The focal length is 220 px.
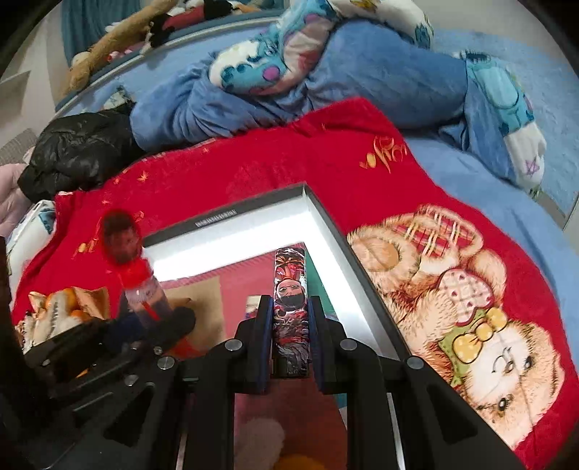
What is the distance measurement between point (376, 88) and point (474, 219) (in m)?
0.302

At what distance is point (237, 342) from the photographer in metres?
0.080

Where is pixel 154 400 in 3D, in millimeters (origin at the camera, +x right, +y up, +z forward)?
(-41, -47, 46)

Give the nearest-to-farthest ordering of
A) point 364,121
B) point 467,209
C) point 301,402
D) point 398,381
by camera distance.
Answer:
point 398,381 < point 301,402 < point 467,209 < point 364,121

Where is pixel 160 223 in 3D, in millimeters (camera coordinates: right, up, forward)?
(-195, 33, 299)

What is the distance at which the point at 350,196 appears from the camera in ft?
0.817

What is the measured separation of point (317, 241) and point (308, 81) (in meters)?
0.405

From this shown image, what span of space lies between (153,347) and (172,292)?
116 millimetres

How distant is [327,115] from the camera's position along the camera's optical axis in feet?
1.263

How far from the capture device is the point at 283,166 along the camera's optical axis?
1.062 ft

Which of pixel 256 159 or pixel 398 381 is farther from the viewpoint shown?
pixel 256 159

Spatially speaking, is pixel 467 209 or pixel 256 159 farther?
pixel 256 159

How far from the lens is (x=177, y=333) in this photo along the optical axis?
0.369 feet

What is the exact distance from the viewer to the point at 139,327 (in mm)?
117

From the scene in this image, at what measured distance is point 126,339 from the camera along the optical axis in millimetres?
106

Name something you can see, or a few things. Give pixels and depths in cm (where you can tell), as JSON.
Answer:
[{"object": "slim printed tube", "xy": [289, 285], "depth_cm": 12.1}, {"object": "box", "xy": [318, 224], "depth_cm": 21.6}, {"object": "black jacket", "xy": [79, 152]}]

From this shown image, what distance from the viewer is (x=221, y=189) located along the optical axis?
1.071 feet

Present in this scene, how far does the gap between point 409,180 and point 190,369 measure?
0.314 meters
